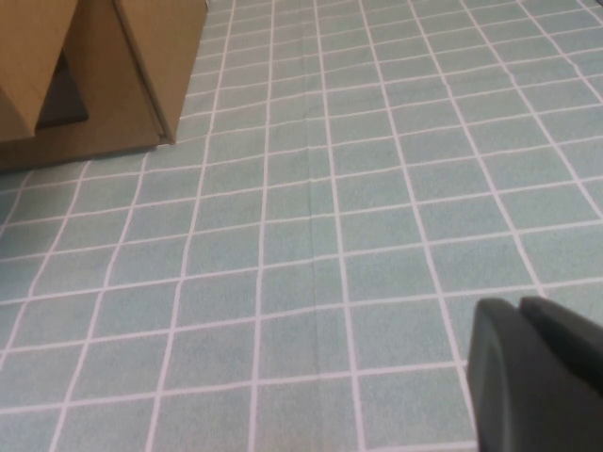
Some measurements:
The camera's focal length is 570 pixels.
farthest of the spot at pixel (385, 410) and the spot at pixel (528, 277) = the spot at pixel (528, 277)
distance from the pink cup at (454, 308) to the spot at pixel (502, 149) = not in frame
